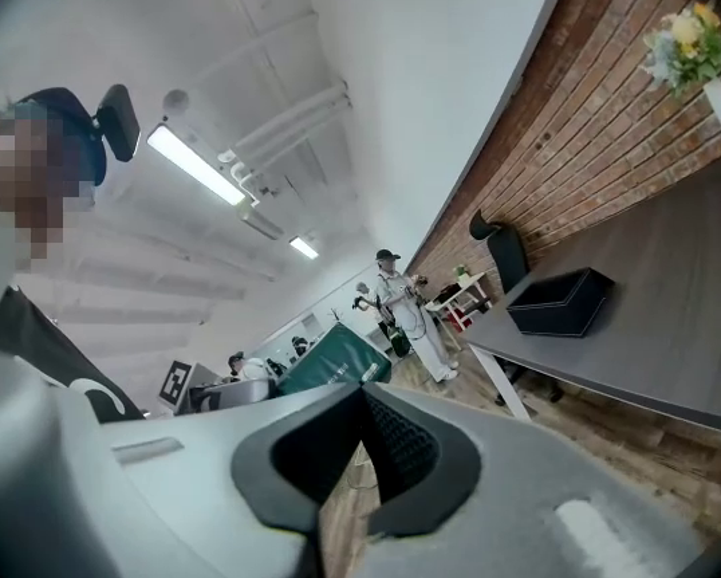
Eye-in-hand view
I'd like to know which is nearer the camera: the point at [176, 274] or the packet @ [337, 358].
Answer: the packet @ [337, 358]
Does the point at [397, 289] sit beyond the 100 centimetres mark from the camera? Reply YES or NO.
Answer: YES
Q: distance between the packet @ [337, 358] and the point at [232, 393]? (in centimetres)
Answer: 10.4 centimetres
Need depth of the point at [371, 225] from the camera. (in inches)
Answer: 161.7 inches
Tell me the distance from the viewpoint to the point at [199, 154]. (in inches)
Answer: 47.6 inches
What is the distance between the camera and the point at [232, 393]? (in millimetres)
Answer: 156 millimetres
